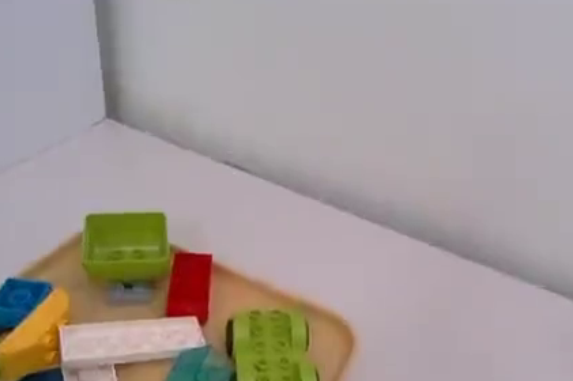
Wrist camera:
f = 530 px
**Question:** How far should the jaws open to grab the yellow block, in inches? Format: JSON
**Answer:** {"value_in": 1.4}

